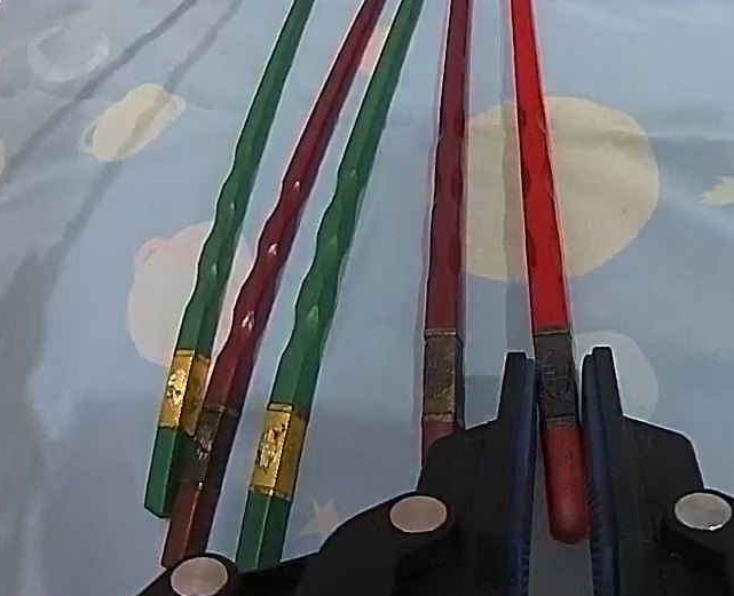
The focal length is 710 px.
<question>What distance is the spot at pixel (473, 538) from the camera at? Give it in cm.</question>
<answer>8.1 centimeters</answer>
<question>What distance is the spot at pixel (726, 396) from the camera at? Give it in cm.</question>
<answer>11.7 centimeters</answer>
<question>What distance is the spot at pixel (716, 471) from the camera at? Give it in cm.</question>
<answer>11.2 centimeters</answer>
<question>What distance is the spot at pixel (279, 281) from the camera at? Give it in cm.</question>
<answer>17.0 centimeters</answer>
